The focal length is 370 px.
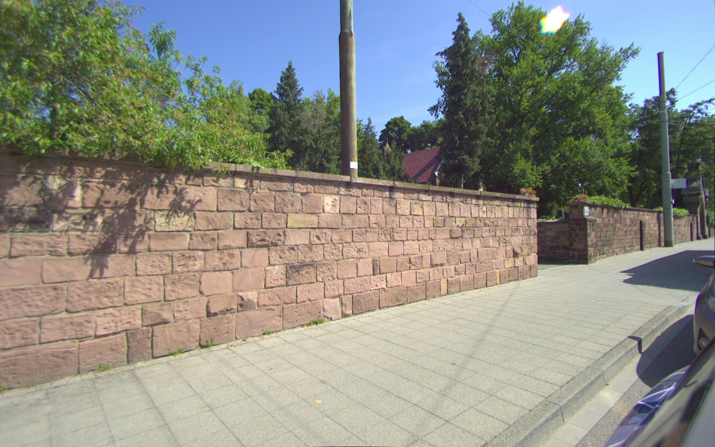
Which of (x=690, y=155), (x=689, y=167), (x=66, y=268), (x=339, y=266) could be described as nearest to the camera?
(x=66, y=268)

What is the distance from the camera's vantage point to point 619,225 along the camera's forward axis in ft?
49.5

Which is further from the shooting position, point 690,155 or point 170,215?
point 690,155

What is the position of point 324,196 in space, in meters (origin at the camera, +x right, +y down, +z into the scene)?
(-0.39, -0.30, 5.04)

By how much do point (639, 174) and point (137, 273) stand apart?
1418 inches

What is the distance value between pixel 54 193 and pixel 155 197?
79 centimetres

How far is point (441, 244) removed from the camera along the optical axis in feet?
22.1

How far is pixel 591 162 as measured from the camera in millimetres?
26725

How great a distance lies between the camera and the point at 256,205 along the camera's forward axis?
4375 millimetres

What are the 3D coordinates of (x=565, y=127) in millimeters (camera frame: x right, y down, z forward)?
(19444, -8060, 33752)

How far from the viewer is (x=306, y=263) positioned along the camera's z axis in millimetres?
4816

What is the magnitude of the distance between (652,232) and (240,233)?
72.4ft

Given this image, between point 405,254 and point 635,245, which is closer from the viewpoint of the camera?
point 405,254

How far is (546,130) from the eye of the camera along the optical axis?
32.8 meters

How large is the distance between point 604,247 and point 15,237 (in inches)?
640

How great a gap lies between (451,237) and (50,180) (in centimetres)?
589

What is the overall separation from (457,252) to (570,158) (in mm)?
25894

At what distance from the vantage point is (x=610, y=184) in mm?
31616

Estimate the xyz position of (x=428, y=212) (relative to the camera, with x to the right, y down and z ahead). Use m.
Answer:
(1.34, -0.11, 6.52)

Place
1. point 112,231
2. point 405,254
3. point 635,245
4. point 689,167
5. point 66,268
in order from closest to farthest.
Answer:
point 66,268 → point 112,231 → point 405,254 → point 635,245 → point 689,167

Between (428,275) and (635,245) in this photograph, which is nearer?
(428,275)

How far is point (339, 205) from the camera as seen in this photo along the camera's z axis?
17.1 ft

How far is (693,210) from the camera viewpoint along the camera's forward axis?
29.4m
